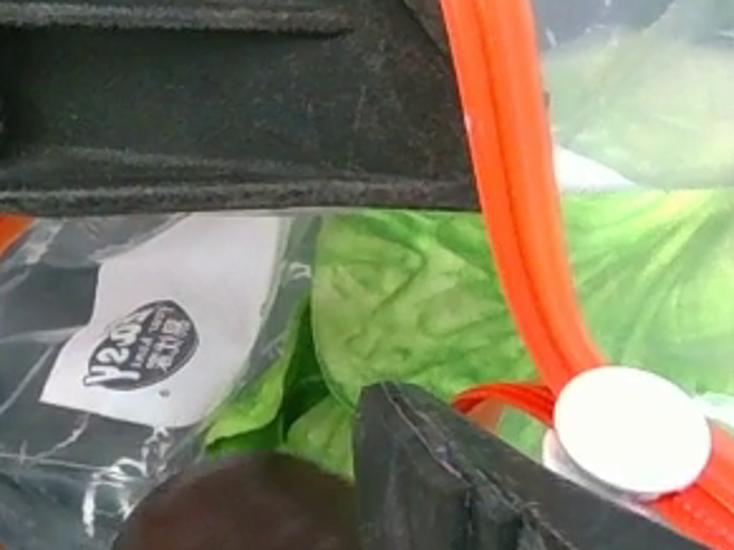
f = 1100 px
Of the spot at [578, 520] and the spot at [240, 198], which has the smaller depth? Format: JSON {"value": "spot at [578, 520]"}
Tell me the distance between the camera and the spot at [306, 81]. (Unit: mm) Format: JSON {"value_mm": 126}
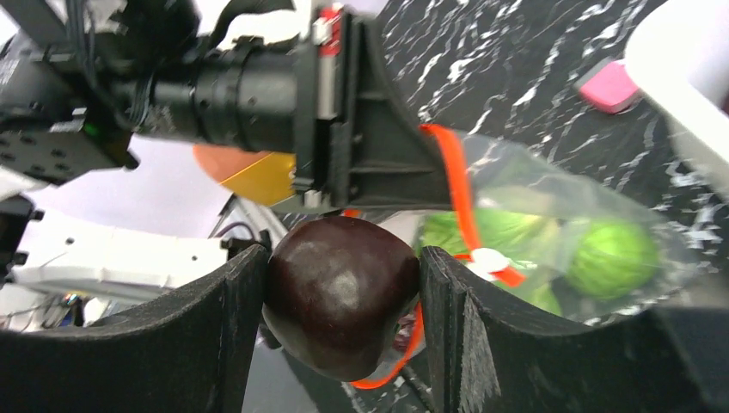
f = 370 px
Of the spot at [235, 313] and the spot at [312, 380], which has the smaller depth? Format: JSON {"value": "spot at [235, 313]"}
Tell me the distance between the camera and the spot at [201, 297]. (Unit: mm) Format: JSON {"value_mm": 89}
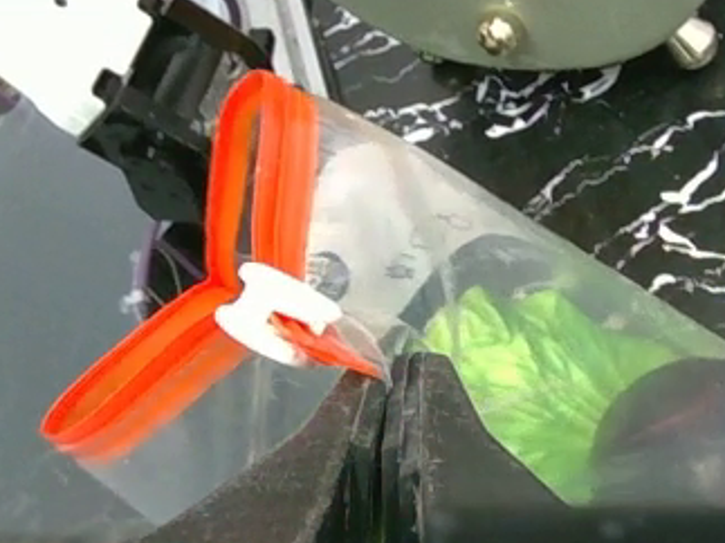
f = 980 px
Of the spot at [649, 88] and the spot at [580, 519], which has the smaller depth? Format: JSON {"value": "spot at [580, 519]"}
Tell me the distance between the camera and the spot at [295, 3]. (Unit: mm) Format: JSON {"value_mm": 661}
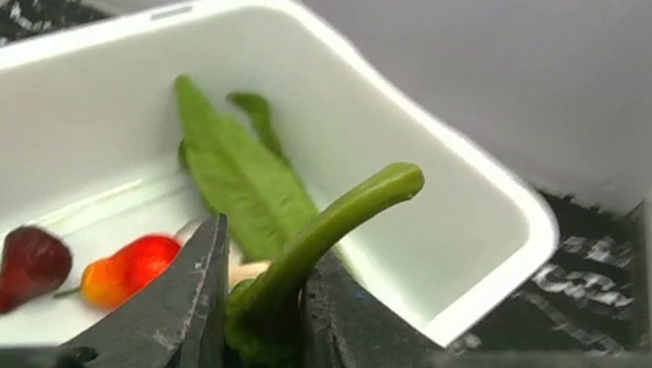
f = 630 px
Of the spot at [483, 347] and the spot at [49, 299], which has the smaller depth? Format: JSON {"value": "spot at [49, 299]"}
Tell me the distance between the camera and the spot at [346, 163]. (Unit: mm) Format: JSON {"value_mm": 514}
